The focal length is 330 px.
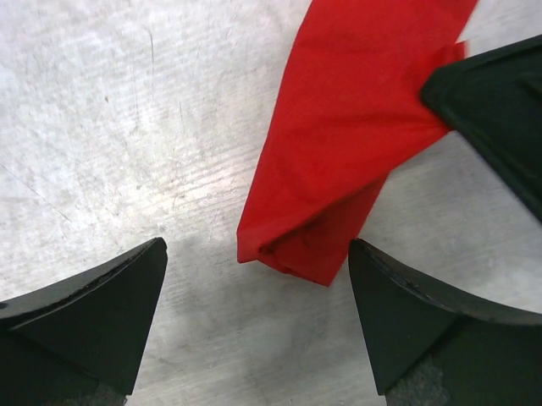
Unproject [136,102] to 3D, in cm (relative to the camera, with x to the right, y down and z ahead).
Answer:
(-7.0, -5.5, 17.4)

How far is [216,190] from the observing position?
17.3 cm

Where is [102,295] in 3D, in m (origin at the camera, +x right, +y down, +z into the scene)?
(-0.047, 0.025, 0.092)

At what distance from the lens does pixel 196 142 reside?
0.174 metres

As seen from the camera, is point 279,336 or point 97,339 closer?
point 97,339

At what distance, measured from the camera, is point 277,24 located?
17.4cm

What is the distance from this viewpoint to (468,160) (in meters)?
0.173

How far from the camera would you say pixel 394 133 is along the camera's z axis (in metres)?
0.137

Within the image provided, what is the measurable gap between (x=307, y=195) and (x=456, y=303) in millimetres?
82

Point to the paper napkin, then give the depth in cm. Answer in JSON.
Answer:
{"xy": [339, 127], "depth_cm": 14.6}

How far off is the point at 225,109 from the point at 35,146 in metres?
0.103

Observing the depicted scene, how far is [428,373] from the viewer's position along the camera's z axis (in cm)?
7.6

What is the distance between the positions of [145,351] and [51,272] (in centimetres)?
6.5

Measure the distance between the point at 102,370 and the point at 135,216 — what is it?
0.093m

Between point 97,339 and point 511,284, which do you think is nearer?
point 97,339

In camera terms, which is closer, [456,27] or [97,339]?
[97,339]

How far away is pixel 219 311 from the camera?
173mm

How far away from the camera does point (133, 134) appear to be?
0.174 meters
